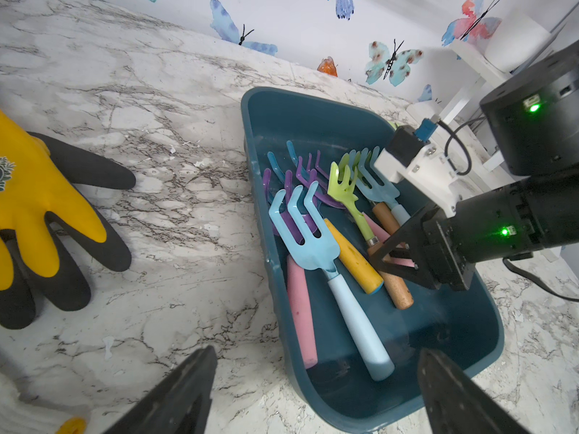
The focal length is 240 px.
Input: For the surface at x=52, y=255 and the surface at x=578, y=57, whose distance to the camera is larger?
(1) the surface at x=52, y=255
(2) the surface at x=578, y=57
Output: 1
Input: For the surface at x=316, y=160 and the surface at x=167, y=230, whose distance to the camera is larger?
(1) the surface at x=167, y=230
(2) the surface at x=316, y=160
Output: 2
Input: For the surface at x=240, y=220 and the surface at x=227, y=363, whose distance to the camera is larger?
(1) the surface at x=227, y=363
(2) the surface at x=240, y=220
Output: 2
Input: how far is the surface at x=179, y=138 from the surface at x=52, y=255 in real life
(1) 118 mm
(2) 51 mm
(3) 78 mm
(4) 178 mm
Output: 4
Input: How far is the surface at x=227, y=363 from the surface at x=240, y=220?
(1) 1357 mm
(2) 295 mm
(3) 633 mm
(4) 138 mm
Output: 4
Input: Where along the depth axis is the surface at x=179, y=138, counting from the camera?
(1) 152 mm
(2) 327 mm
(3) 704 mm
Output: 2
